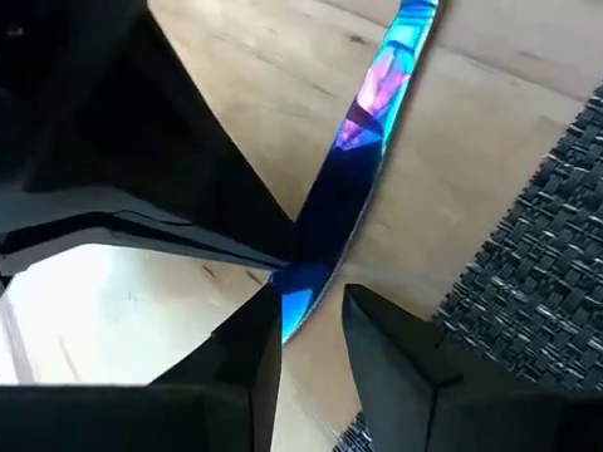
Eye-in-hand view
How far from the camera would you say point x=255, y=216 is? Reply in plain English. From the look of it, point x=255, y=216 is 0.107 m from the camera.
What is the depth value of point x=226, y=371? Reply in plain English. Relative to the camera, point x=226, y=371 sits at a depth of 0.060 m.
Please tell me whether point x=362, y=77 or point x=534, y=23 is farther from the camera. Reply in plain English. Of the pair point x=362, y=77 and point x=534, y=23, the one farther out is point x=362, y=77.
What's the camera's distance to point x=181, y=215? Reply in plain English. The depth of point x=181, y=215 is 0.095 m.
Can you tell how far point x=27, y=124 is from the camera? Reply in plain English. From the viewpoint of this photo, point x=27, y=124 is 0.075 m away.
